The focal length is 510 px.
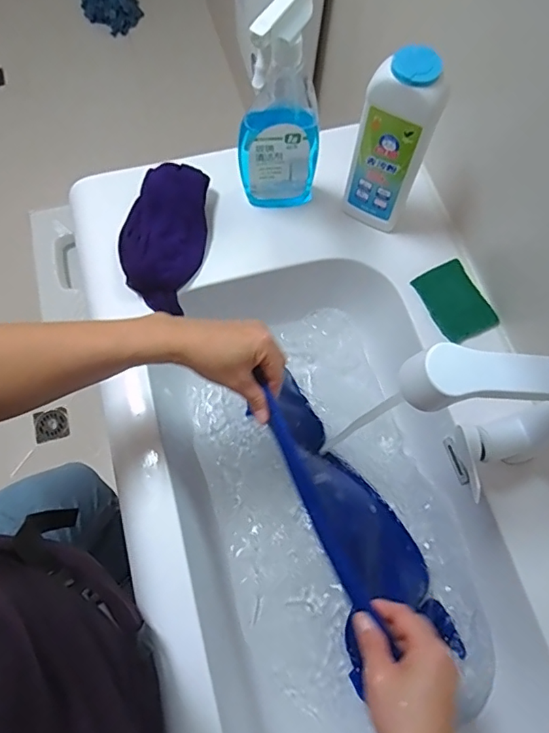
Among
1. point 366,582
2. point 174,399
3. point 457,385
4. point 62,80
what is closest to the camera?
point 457,385

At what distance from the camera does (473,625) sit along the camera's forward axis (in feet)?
1.946

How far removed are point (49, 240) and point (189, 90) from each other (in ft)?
2.998

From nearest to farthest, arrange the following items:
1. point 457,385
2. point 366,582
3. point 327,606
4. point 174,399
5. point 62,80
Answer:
point 457,385
point 366,582
point 327,606
point 174,399
point 62,80

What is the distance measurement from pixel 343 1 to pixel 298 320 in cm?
52.6

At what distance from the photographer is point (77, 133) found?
2090 millimetres

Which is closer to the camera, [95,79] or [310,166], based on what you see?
[310,166]

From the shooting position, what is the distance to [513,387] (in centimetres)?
37.0

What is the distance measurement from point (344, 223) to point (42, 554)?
1.694 ft

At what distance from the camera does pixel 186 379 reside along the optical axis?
2.252ft

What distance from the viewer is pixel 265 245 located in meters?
0.661

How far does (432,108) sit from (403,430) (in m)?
0.383

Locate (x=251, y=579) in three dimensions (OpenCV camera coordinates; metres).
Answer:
(-0.028, 0.258, 0.613)

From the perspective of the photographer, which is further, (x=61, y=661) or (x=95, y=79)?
(x=95, y=79)

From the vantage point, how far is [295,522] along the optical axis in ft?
2.113

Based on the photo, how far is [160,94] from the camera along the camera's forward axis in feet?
6.770

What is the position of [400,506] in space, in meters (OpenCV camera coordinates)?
(0.161, 0.178, 0.647)

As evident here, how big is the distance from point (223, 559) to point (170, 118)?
2.012 metres

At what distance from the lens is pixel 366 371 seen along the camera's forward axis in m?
0.723

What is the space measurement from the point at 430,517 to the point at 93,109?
6.927ft

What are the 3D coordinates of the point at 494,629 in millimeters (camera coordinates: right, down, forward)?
(252, 302, 580)

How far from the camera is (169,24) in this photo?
1.940 meters

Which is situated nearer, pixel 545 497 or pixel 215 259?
pixel 545 497
